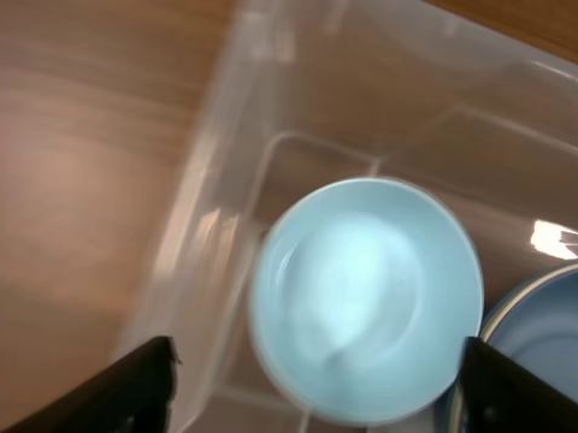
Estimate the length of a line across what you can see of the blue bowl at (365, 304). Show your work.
Real size ≈ 12.1 cm
Opposite edges: (312, 410), (417, 189)
Size in the image = √((417 - 312)² + (410 - 189)²) = 245 px
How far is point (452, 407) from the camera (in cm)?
19.9
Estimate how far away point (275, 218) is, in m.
0.26
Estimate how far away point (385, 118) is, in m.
0.22
